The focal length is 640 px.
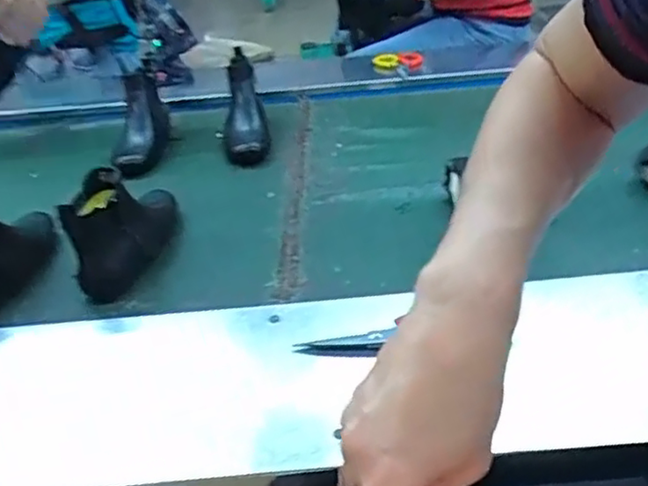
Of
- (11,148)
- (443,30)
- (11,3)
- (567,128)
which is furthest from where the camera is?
(443,30)

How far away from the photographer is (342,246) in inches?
33.99

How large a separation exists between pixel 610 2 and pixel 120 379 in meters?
0.652

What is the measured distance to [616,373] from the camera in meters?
0.692

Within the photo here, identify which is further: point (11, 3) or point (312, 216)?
point (11, 3)

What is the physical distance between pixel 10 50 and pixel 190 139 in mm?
430

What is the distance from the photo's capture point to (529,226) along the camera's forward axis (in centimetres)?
31.4

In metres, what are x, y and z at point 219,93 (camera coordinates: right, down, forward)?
(-0.228, -0.327, 1.427)

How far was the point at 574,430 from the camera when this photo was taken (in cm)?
70.5

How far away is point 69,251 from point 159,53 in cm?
73.4

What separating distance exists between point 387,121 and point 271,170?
0.295 metres

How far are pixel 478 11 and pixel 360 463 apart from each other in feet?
4.825

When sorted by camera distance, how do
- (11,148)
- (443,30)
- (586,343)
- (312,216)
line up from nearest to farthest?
(586,343) < (312,216) < (11,148) < (443,30)

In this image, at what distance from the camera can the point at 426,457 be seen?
273mm

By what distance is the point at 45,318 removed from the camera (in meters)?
0.863

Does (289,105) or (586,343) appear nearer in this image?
(586,343)

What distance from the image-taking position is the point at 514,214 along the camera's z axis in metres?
0.322

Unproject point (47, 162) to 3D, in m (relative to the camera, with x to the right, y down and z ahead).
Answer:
(-0.563, -0.166, 1.355)

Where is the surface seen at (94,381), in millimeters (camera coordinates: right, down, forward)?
(-262, 159, 755)

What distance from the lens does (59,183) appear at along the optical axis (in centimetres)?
138.7

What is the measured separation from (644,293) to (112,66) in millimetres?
1388

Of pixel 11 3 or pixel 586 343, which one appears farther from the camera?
pixel 11 3

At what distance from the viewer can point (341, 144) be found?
115.7 centimetres
